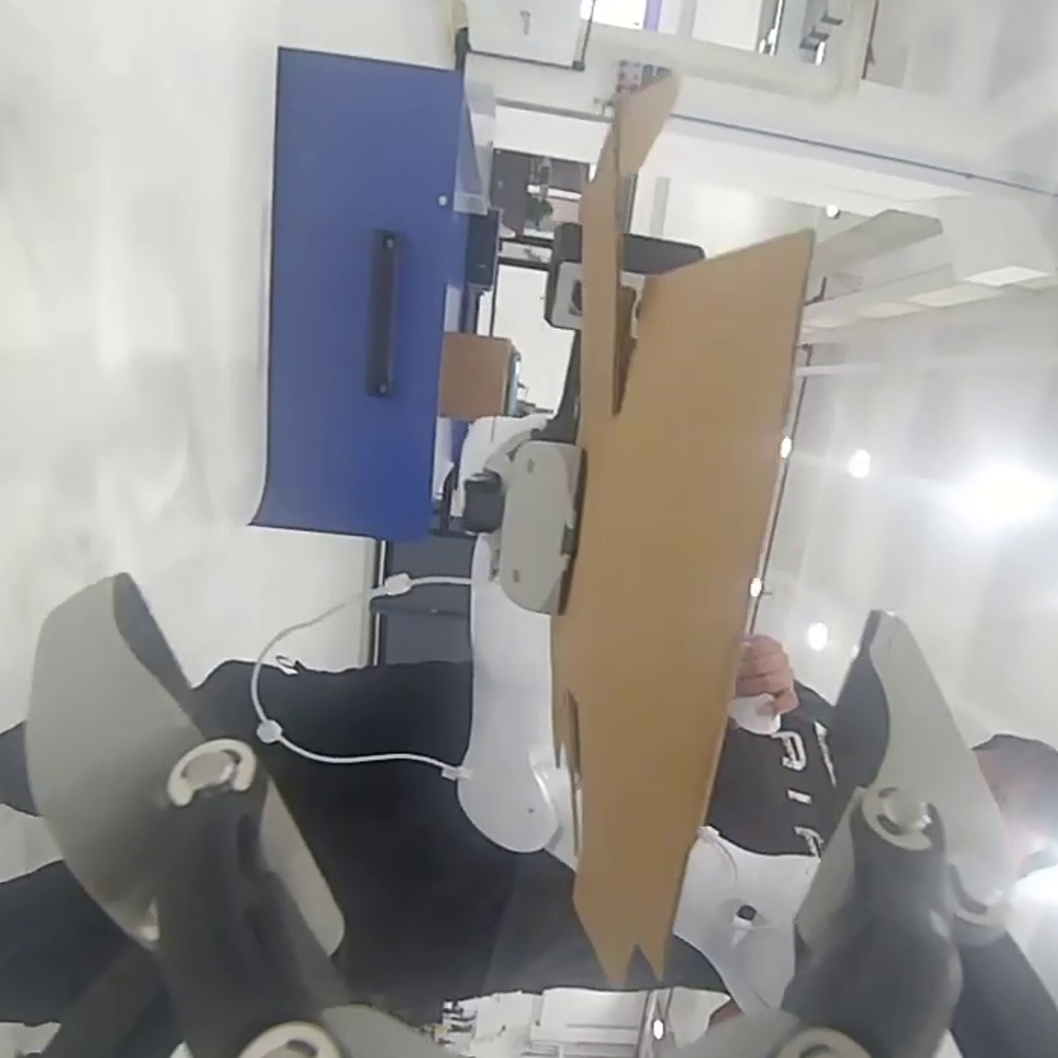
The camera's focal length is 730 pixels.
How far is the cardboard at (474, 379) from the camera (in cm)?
73.9
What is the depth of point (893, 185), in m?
5.520
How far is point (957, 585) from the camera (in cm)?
637.5
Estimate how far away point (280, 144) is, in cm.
58.3
